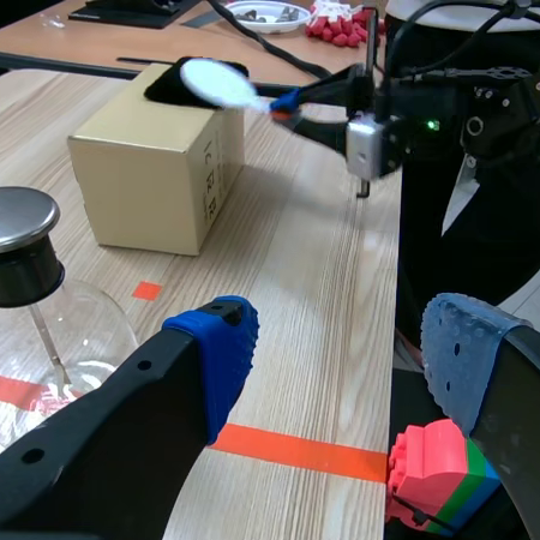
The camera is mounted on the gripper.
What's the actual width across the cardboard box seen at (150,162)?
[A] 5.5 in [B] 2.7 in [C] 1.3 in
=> [A] 5.5 in
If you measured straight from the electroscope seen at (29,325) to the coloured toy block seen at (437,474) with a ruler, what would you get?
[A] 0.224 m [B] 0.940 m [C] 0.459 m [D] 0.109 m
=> [A] 0.224 m
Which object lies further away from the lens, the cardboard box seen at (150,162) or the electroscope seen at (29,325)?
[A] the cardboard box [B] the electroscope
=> [A] the cardboard box
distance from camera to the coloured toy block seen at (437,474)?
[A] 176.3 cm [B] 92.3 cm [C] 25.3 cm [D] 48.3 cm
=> [C] 25.3 cm
